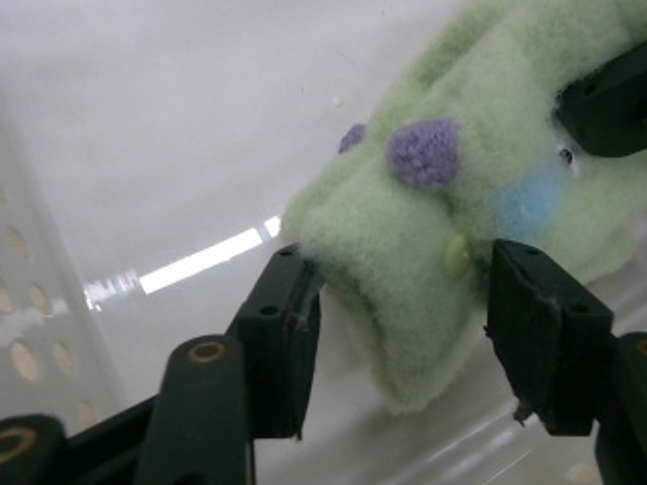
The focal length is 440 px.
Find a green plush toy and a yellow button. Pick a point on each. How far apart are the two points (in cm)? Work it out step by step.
Green plush toy: pixel (459, 174), depth: about 10.0 cm
Yellow button: pixel (455, 255), depth: about 9.3 cm
Difference across the image: about 1.8 cm
Depth difference = 10.0 - 9.3 = 0.7 cm
Distance = sqrt(difference across the image^2 + depth difference^2) = sqrt(1.8^2 + 0.7^2) = 1.9 cm
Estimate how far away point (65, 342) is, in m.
0.109
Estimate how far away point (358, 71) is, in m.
0.161
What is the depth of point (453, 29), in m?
0.109
